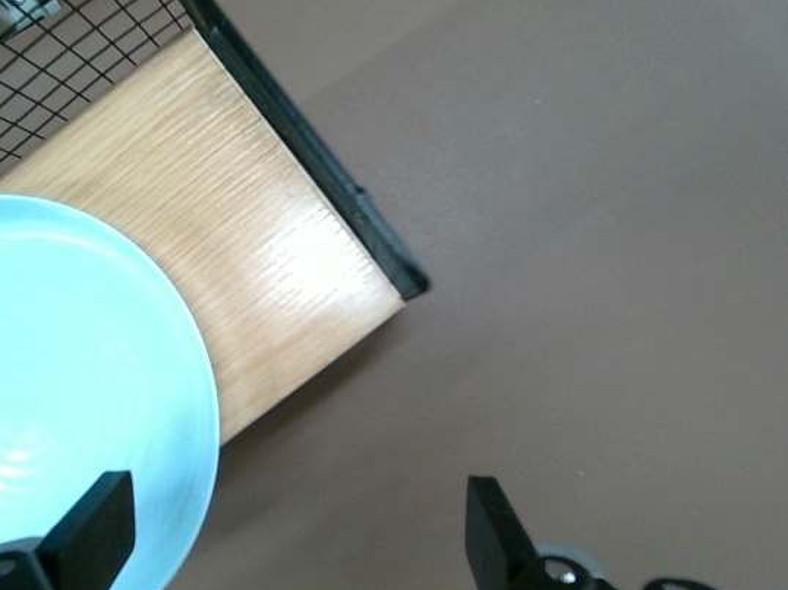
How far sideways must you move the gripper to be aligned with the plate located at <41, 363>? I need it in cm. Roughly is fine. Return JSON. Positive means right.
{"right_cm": -12}
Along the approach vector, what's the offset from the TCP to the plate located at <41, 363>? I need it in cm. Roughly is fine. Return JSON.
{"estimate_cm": 8}
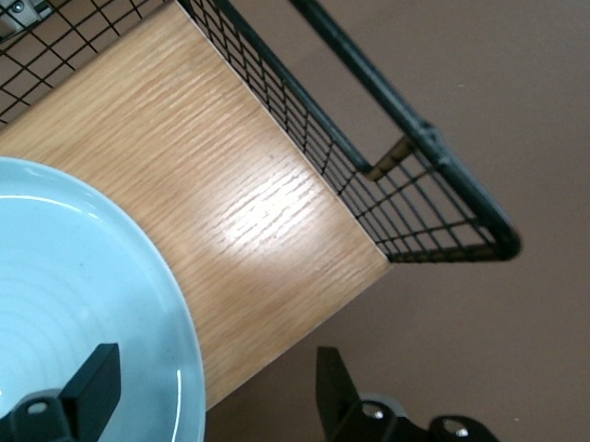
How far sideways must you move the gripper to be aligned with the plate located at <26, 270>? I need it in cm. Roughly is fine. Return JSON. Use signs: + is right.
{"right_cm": -8}
